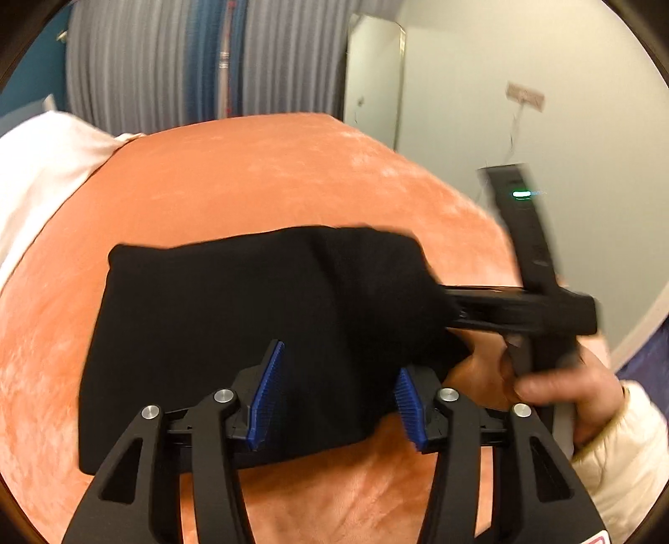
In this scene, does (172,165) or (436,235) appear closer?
(436,235)

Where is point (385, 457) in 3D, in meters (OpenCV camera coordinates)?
(0.038, 0.131, 0.160)

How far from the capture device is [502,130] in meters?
1.062

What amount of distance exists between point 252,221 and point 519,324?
0.388 m

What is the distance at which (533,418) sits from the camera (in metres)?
0.057

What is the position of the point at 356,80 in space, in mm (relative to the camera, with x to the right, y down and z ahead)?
(216, -2035, 2042)

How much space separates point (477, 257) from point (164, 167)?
2.748 ft

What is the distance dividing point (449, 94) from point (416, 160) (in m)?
0.656

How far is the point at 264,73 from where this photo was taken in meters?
1.466

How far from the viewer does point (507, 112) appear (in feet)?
3.220

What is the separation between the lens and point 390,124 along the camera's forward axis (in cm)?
211.8

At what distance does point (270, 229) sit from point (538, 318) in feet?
1.182

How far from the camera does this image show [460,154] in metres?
1.439

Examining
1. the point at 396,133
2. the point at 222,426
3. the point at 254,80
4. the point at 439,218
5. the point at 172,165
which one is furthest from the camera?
the point at 396,133

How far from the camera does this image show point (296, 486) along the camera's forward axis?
0.138m

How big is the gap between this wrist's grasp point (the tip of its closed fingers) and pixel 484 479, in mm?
193

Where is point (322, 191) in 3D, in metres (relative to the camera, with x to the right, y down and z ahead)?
(-0.026, -0.182, 0.497)

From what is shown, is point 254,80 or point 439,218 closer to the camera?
point 439,218

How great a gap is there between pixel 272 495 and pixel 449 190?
2.246 ft

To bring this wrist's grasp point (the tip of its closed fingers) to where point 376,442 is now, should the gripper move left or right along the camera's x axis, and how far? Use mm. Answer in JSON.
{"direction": "right", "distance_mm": 32}

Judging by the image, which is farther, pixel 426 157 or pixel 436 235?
pixel 426 157

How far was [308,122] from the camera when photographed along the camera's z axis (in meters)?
1.130

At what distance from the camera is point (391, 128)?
6.937ft

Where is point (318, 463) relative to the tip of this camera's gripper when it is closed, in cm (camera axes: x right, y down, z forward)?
(-1.2, 9.5, 2.3)

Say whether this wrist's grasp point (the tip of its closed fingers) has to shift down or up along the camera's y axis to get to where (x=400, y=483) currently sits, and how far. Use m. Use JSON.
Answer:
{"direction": "down", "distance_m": 0.113}

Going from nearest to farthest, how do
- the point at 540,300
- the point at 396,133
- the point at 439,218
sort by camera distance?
the point at 540,300 → the point at 439,218 → the point at 396,133

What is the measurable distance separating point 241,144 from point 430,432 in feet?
3.071
